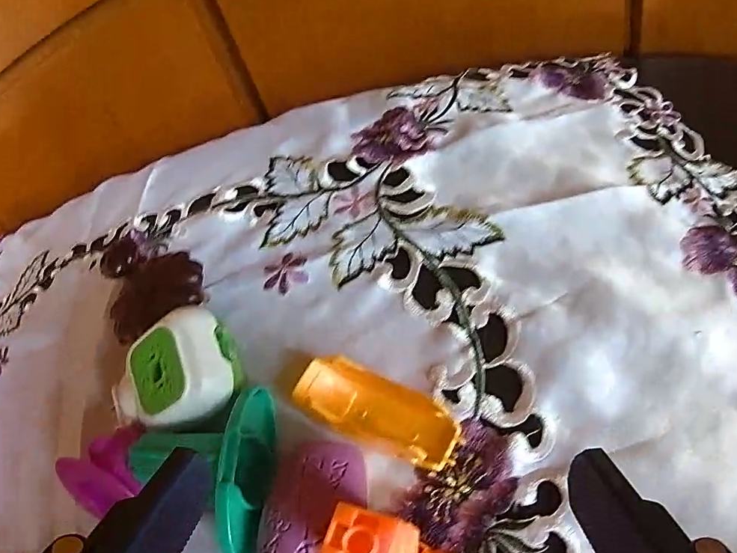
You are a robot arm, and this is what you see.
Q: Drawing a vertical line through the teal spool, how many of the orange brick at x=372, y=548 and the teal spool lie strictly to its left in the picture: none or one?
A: none
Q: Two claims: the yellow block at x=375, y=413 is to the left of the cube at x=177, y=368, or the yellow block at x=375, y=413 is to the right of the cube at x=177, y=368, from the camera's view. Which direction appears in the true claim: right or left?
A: right
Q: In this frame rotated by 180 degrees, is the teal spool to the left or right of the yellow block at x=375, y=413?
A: right
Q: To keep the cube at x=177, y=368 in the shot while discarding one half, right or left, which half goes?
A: right
